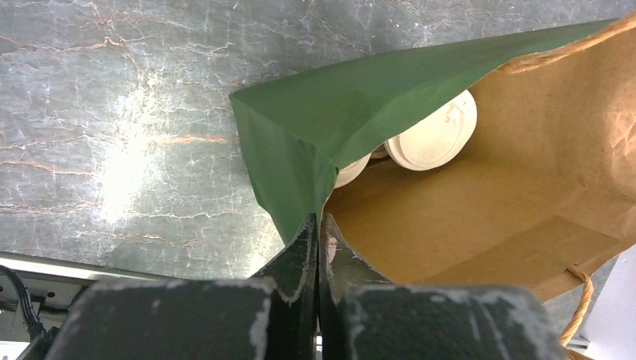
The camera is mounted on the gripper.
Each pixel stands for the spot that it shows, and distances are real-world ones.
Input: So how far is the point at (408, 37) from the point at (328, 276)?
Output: Roughly 38.0 cm.
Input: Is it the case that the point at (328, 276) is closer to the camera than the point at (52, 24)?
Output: Yep.
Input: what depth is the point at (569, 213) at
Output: Roughly 20.5 cm.
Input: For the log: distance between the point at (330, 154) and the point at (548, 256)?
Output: Roughly 15.1 cm.
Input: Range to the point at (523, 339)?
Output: Roughly 3.0 cm.
